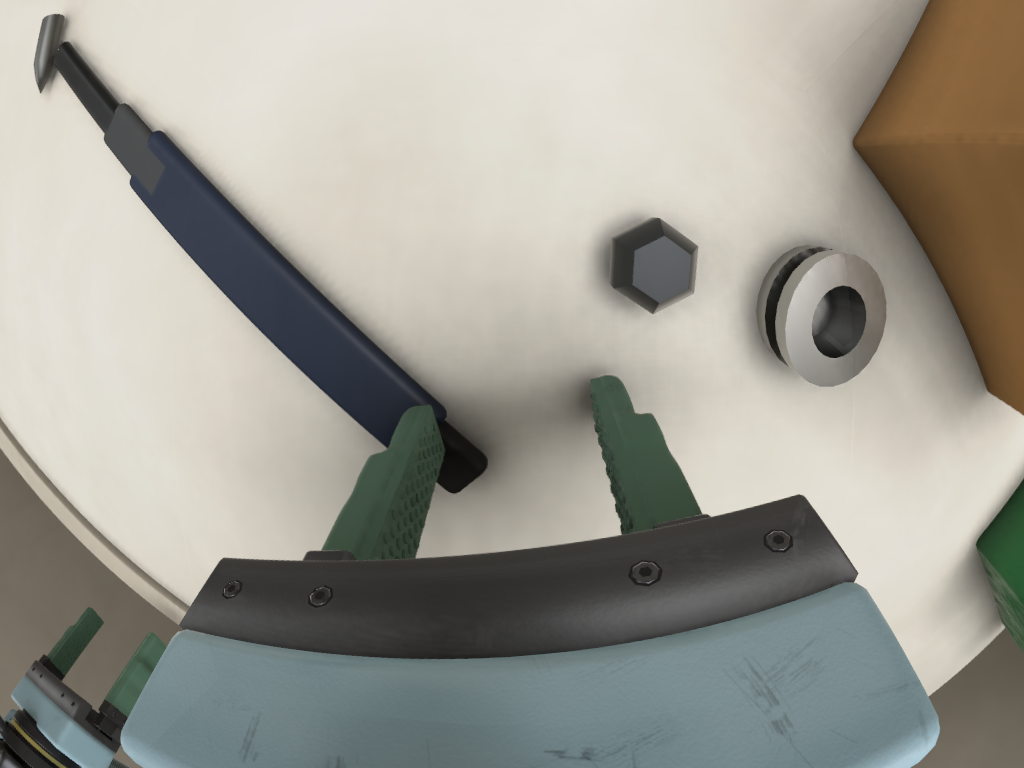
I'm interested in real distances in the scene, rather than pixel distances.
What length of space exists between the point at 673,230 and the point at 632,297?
24 millimetres

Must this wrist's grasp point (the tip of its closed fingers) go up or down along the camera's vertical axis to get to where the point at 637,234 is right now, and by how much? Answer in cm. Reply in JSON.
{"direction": "up", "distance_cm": 5.5}

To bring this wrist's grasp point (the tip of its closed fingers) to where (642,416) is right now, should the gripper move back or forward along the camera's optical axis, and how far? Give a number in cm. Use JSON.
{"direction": "back", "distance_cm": 3.7}

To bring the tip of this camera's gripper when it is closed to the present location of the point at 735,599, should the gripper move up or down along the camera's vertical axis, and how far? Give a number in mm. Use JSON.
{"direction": "down", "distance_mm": 17}

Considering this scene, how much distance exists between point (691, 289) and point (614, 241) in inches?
1.09

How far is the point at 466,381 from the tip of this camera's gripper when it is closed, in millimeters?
22

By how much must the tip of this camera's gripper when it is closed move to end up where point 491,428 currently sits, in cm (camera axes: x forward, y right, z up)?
(1.3, -0.9, -0.6)

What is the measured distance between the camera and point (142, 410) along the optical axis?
0.18m

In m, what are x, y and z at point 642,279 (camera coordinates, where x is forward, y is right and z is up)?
(0.120, 0.038, 0.030)

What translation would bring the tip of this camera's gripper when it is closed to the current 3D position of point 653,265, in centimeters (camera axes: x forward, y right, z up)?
(-3.5, 4.0, 4.5)

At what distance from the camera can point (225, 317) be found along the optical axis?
15.4 centimetres

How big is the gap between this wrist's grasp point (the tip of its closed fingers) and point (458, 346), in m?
0.03

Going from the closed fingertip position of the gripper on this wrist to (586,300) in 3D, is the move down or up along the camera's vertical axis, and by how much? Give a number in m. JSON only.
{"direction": "up", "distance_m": 0.040}

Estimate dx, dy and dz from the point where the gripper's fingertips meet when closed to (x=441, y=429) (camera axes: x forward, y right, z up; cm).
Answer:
(0.5, -2.7, -0.5)

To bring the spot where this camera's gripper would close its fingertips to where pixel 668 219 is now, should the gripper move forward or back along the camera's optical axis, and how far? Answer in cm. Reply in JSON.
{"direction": "back", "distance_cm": 2.1}

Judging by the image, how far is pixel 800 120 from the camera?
0.11 m

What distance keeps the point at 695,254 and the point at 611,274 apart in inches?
1.08

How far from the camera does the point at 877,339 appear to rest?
0.389 ft

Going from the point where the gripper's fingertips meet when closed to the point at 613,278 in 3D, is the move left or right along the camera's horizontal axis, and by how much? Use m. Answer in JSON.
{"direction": "right", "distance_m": 0.030}

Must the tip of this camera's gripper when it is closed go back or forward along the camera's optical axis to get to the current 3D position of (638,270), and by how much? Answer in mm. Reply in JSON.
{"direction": "back", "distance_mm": 34}
